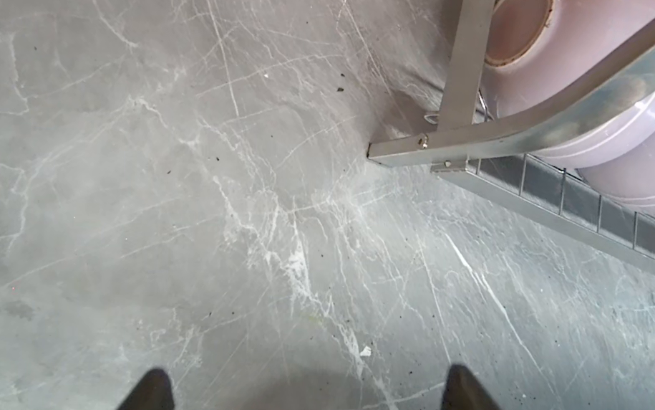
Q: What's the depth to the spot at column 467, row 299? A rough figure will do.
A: 35 centimeters from the camera.
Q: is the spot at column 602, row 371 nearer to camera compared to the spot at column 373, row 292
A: no
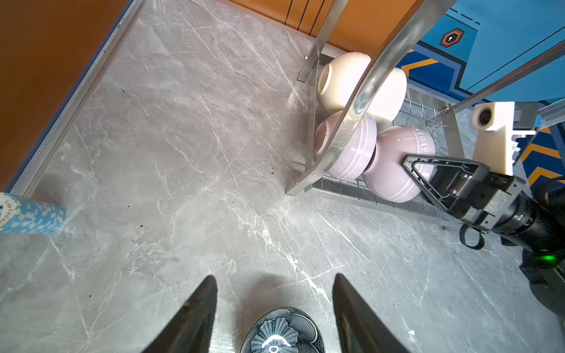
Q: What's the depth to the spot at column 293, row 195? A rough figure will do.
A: 37 centimeters from the camera.
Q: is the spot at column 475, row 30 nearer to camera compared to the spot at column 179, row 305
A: no
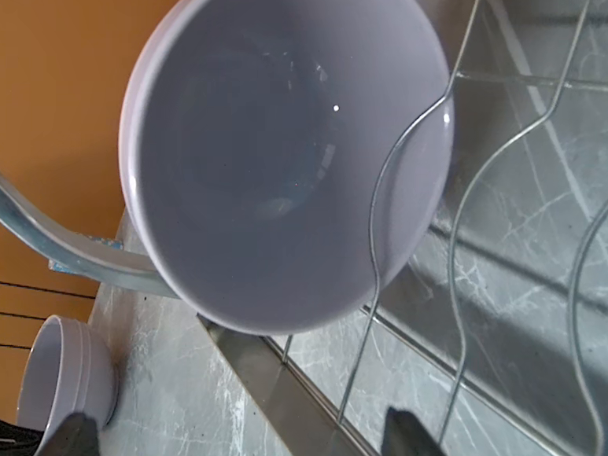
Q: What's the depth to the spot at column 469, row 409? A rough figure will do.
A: 21 centimeters from the camera.
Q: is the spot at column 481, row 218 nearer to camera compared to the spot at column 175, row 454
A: yes
